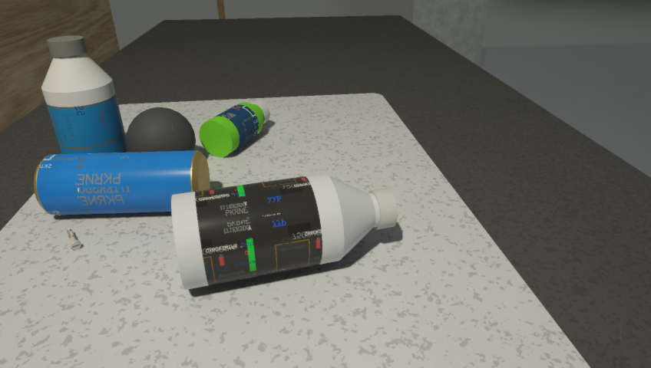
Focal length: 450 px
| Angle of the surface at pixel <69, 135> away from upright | 0° |
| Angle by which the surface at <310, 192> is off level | 21° |
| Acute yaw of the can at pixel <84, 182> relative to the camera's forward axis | 88° |
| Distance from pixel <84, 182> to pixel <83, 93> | 9 cm |
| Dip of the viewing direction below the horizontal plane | 29° |
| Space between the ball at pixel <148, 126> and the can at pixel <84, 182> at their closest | 2 cm |
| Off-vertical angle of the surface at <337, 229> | 18° |
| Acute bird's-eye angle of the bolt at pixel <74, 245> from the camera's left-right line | 53° |
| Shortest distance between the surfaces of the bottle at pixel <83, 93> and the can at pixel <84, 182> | 2 cm |
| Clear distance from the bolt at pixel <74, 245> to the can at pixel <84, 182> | 2 cm |
